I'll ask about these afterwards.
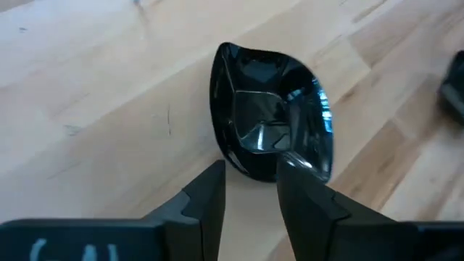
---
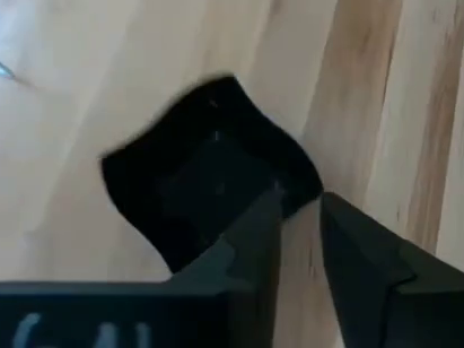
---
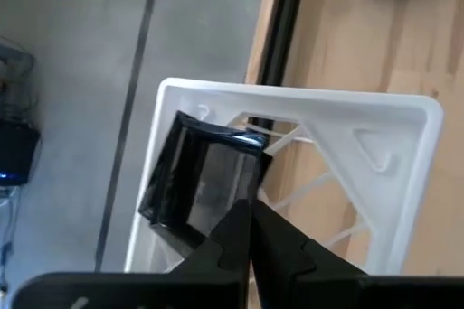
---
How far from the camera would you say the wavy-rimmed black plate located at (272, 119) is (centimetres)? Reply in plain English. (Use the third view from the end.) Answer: The camera is separated from the wavy-rimmed black plate located at (272, 119) by 15.4 cm.
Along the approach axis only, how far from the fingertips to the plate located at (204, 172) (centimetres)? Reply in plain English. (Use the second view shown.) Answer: Depth-wise, along the approach, the plate located at (204, 172) lies in front of the fingers by 9.7 cm.
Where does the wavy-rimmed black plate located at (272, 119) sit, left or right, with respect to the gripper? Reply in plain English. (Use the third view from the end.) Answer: To bring the tool in line with the wavy-rimmed black plate located at (272, 119), nudge it right.
